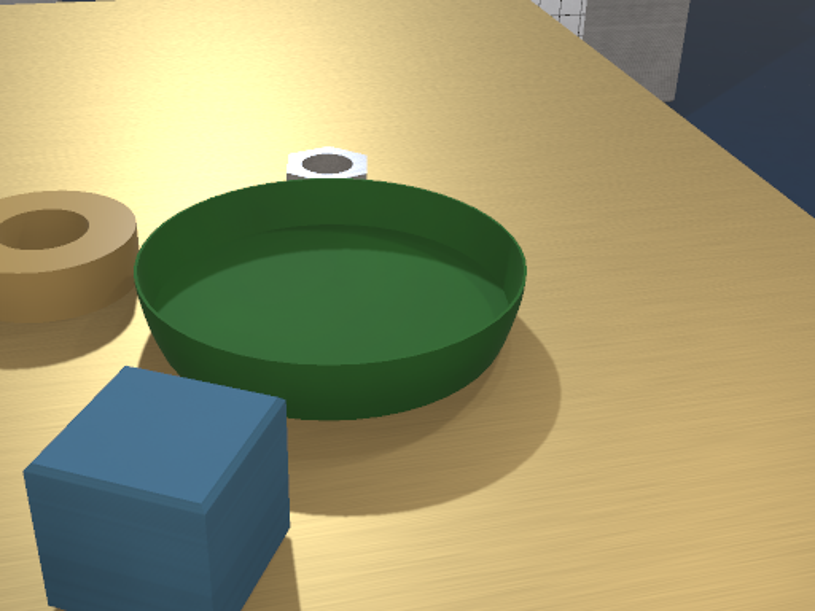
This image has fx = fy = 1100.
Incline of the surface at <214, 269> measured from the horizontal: 0 degrees
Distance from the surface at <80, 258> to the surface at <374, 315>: 4 inches
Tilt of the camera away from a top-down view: 59 degrees
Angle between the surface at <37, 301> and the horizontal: 90 degrees
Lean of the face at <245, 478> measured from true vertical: 0 degrees
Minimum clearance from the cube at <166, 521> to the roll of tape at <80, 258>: 4 inches
